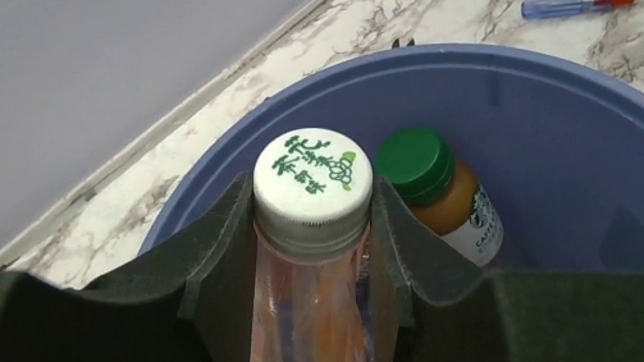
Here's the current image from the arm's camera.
<question>Is the part of the blue bin at column 601, row 182 lost if only the right half of the frame is kept?</question>
<answer>no</answer>
<question>Suppose the blue bin at column 601, row 182 gets bumped leftward in the photo. Does that move it toward the centre?</question>
<answer>yes</answer>
